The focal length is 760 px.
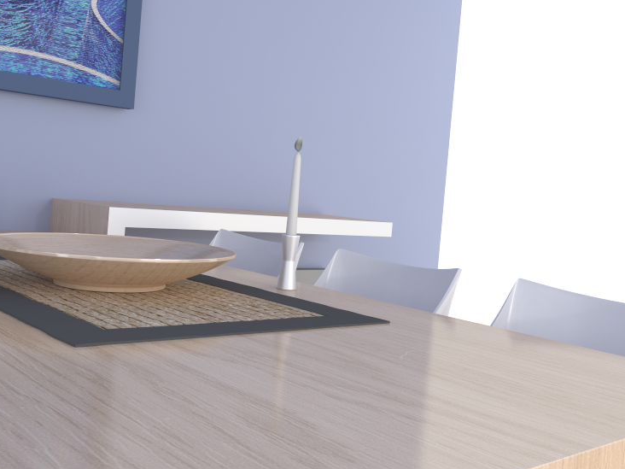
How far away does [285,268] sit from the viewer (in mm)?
1708

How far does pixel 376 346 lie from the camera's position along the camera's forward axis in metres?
1.15

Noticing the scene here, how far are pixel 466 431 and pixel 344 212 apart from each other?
116 inches

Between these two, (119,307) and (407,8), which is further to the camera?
(407,8)

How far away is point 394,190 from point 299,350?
289cm

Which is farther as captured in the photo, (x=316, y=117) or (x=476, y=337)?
(x=316, y=117)

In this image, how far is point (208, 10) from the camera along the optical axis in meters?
3.08

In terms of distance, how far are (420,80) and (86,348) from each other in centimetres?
323

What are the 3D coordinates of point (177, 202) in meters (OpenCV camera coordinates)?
(-0.55, -0.13, 3.08)

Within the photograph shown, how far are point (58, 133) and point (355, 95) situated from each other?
1484mm

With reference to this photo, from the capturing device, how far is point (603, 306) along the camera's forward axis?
157 cm

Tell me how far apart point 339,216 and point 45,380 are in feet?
8.80

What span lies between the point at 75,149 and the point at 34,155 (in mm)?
151

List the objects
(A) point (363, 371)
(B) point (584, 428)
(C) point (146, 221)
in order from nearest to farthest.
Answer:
(B) point (584, 428) < (A) point (363, 371) < (C) point (146, 221)

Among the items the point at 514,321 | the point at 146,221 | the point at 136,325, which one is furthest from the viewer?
the point at 146,221

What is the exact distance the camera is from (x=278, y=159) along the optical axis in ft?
11.1

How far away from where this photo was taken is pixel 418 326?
1.36 m

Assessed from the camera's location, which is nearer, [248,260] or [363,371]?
[363,371]

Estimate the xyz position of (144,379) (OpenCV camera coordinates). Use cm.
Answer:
(-19, 16, 85)

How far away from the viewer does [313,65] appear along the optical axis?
3.47 meters

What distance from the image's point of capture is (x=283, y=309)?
1414mm

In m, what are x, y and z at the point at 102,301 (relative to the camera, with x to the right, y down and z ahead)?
(-0.37, 0.12, 1.34)

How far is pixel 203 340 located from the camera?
3.58ft
